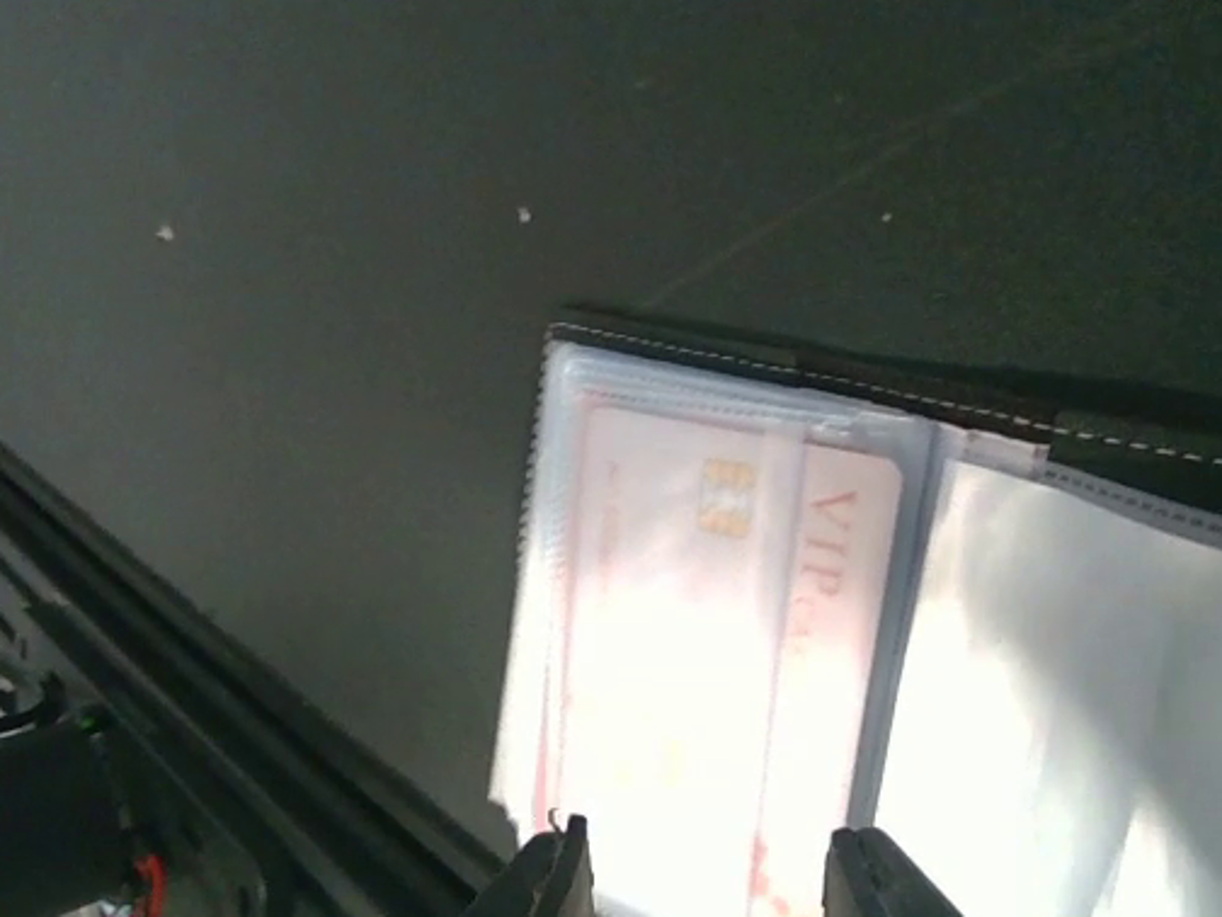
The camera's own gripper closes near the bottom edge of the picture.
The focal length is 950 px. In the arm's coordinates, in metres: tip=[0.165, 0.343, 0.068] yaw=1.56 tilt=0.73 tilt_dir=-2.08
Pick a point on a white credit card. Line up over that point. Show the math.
White credit card: pixel (716, 668)
Spot straight below the gripper: (914, 753)
Gap right in the picture ≈ -0.032 m
Gap up in the picture ≈ 0.008 m
Picture right, in the arm's axes = (cos(yaw), sin(yaw)) = (cos(1.56), sin(1.56)) = (0.011, 1.000)
Picture up, in the arm's axes = (-sin(yaw), cos(yaw)) = (-1.000, 0.011)
Move = gap right * picture right + gap up * picture up = -0.032 * (0.011, 1.000) + 0.008 * (-1.000, 0.011) = (-0.008, -0.032) m
Target = tip + move = (0.165, 0.343) + (-0.008, -0.032) = (0.157, 0.311) m
Distance to move = sqrt((-0.008)^2 + (-0.032)^2) = 0.033 m
Lined up before moving (within 0.02 m)? 0.033 >= 0.02, so no
